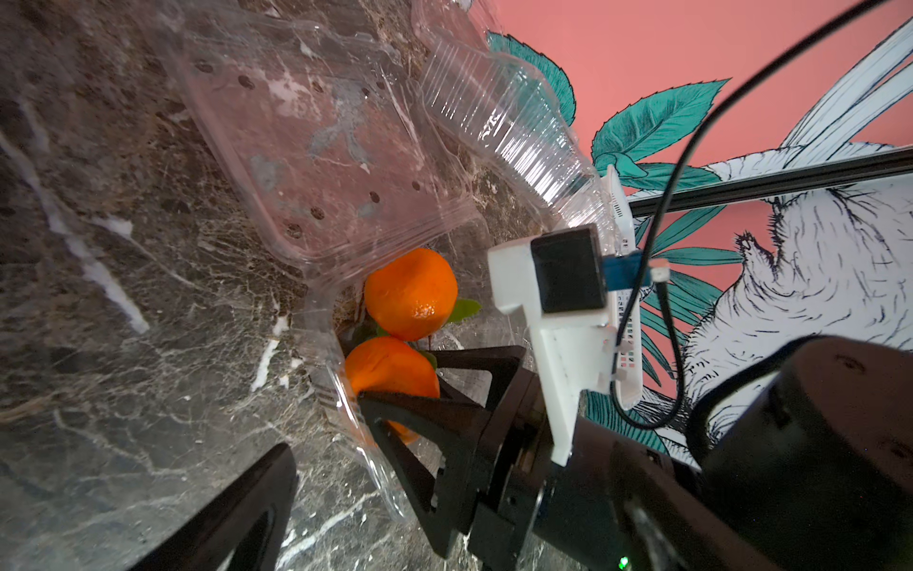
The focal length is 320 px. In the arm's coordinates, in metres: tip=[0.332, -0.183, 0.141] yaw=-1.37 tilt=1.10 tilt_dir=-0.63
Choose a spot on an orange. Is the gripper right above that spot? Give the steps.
Orange: at (410, 290)
Spot straight below the gripper: (250, 407)
Gap right in the picture ≈ 0.054 m
Gap up in the picture ≈ 0.057 m
Picture right, in the arm's axes = (cos(yaw), sin(yaw)) = (cos(-1.37), sin(-1.37)) = (0.199, -0.980)
Picture up, in the arm's axes = (-sin(yaw), cos(yaw)) = (0.980, 0.199)
Move = gap right × picture right + gap up × picture up = 0.054 × (0.199, -0.980) + 0.057 × (0.980, 0.199) = (0.067, -0.042) m
Target = tip + move = (0.332, -0.183) + (0.067, -0.042) = (0.399, -0.225) m
Length of the move = √(0.067² + (-0.042)²) = 0.079 m
Lined up (within 0.02 m)? 0.079 ≥ 0.02, so no
